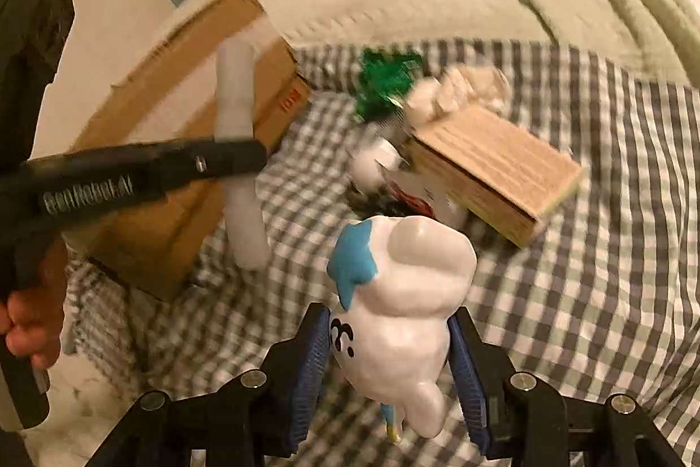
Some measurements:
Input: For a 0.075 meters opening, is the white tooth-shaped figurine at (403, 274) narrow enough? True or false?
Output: true
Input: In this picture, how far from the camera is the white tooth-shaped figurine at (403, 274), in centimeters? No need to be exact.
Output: 10 centimeters
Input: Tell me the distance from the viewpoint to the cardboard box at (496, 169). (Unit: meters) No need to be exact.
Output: 0.21 meters
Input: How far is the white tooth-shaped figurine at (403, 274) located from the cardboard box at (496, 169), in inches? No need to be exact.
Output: 5 inches
